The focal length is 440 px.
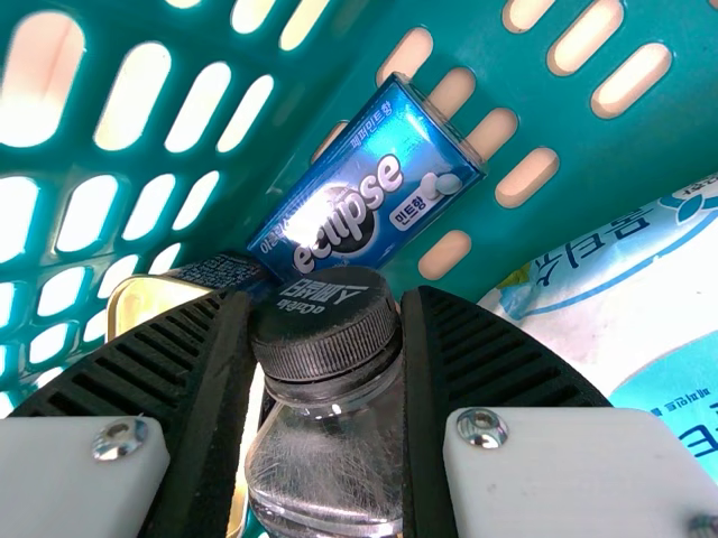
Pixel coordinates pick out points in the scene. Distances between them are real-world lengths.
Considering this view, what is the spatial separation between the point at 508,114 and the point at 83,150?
0.372 ft

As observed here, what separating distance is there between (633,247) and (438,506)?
8.4cm

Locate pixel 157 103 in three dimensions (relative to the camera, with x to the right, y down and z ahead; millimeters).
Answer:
(-43, -34, 93)

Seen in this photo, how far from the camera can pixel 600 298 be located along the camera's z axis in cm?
11.3

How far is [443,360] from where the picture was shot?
9.2 cm

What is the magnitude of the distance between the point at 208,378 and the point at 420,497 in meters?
0.047

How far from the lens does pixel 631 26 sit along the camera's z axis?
11.7 centimetres

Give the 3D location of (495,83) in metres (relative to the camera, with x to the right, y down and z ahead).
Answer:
(0.041, -0.054, 0.131)

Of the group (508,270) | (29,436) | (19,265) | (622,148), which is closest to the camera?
(29,436)

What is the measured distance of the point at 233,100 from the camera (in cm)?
11.1

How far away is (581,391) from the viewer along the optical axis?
0.080 metres

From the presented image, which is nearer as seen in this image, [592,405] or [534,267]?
[592,405]

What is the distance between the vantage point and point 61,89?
0.245ft

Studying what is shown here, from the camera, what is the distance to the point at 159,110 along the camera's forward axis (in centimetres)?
9.5

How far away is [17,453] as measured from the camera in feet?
0.210

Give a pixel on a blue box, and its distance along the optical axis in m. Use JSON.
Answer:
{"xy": [373, 184], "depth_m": 0.128}

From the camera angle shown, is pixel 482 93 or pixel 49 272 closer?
pixel 49 272

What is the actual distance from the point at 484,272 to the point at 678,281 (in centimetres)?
5.8
